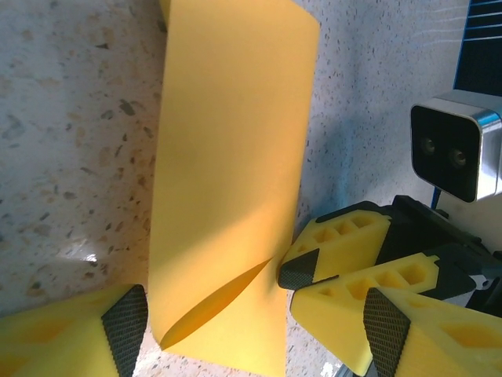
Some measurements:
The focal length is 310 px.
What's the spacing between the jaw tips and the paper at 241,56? 7.8 cm
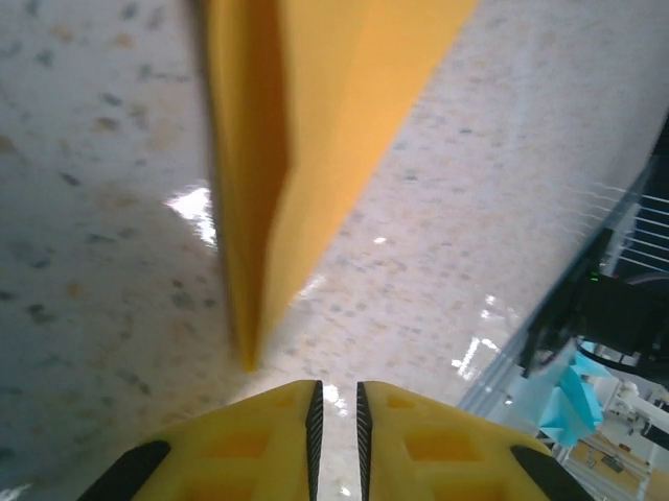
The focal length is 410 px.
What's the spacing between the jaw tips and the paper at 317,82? 6.8 cm
